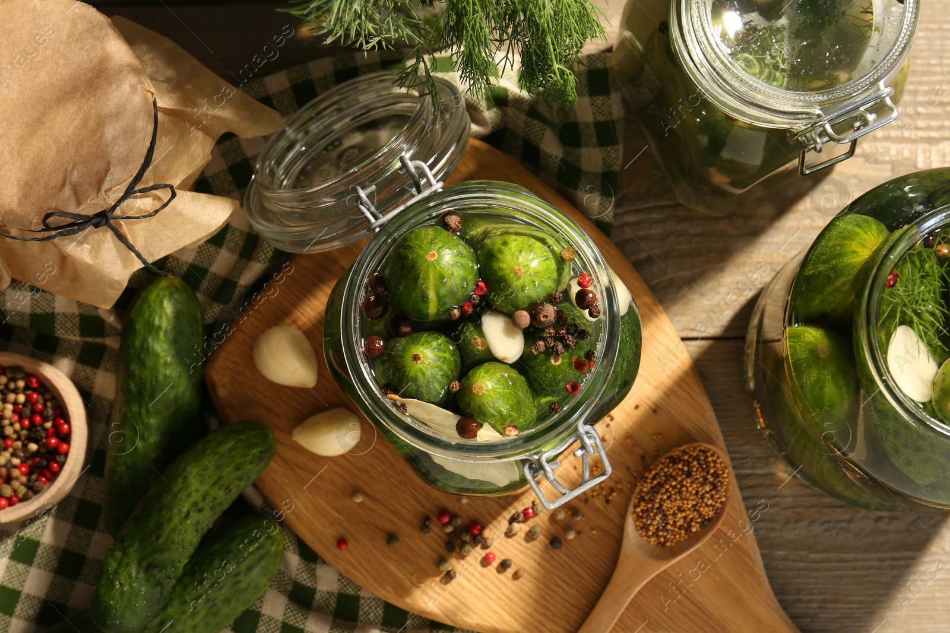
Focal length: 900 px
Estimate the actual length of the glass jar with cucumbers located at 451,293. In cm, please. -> 16.7 cm
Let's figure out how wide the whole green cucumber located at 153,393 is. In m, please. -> 0.035 m
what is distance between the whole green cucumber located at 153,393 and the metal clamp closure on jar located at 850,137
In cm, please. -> 29.0 cm
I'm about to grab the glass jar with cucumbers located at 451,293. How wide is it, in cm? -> 9.9 cm
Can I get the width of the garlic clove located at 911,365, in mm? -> 15 mm
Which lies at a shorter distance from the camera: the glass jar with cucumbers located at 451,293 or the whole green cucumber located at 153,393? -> the glass jar with cucumbers
